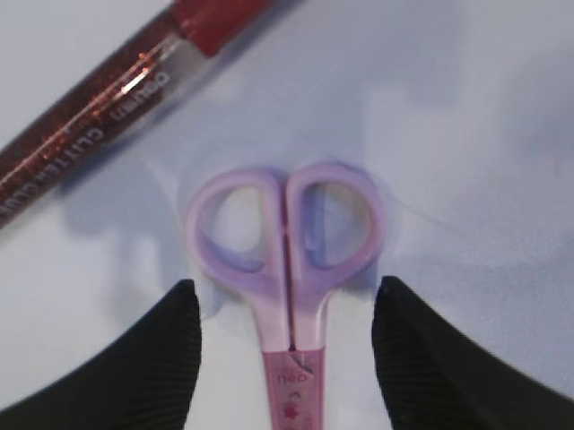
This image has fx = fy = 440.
Prompt: Sweeping your eyes left to right across the picture, which one do you see second, the dark red glitter glue tube located at <162, 58> or the scissors located at <288, 291>?
Response: the scissors

Prompt: Which of the dark red glitter glue tube located at <162, 58> or the scissors located at <288, 291> would a right-to-left scan of the image pass over second?
Response: the dark red glitter glue tube

Prompt: In pixel coordinates with the origin at the top-left and y increasing downward, which has the smaller y value: the scissors located at <288, 291> or the dark red glitter glue tube located at <162, 58>?
Response: the dark red glitter glue tube

